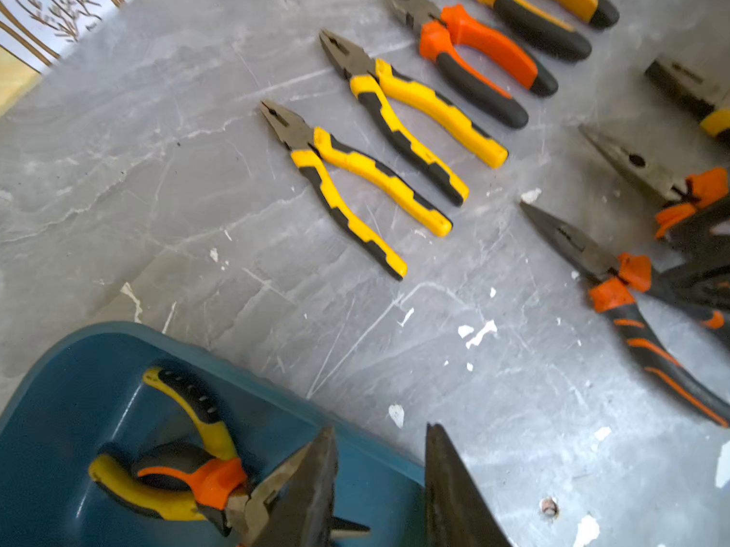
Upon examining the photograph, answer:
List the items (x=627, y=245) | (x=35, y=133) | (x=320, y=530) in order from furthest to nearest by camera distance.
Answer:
(x=35, y=133)
(x=627, y=245)
(x=320, y=530)

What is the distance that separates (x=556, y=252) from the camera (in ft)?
0.701

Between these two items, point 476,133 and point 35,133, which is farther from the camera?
point 35,133

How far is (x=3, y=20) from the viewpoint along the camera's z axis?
0.291 metres

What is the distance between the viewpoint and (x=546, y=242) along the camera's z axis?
216mm

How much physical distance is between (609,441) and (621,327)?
0.209 feet

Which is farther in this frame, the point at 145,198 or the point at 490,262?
the point at 145,198

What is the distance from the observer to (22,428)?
182mm

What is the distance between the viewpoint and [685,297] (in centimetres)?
16.5

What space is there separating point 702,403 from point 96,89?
0.499 m

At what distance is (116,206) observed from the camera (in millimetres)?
264

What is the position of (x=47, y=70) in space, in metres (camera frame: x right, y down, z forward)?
(-0.302, -0.182, 0.311)

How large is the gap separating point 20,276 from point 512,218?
0.376 meters

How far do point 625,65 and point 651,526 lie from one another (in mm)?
290

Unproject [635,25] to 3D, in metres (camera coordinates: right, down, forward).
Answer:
(0.214, -0.185, 0.239)

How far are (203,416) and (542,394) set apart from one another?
210 mm

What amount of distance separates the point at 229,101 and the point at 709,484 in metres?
0.407

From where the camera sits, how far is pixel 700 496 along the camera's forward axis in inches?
7.04

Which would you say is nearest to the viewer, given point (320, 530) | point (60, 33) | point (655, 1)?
point (320, 530)

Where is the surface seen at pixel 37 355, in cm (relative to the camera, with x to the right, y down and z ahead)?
(-23.8, 5.6, 24.7)

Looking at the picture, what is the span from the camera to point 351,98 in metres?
0.257

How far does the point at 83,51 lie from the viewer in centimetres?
30.4

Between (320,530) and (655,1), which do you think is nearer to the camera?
(320,530)
